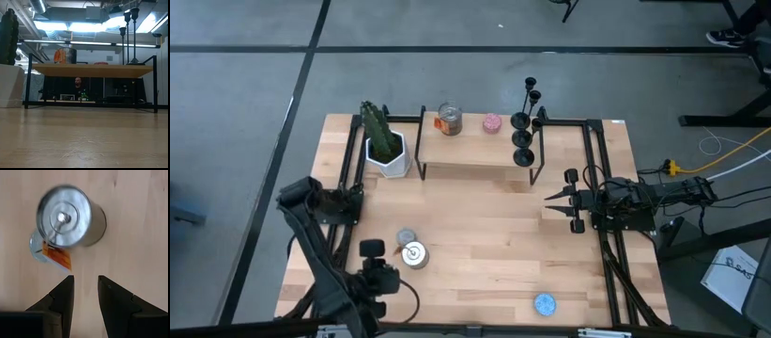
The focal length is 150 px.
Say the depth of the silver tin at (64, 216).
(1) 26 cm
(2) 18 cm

2

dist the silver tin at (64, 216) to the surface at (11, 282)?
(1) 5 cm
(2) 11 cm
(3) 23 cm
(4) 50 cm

3

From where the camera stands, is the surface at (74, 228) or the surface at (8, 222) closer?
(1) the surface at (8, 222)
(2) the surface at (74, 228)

2

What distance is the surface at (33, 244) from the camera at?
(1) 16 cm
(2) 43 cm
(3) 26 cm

3

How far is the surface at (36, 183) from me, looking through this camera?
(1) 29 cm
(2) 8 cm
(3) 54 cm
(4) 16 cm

1

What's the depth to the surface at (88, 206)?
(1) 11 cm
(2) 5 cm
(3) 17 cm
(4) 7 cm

3

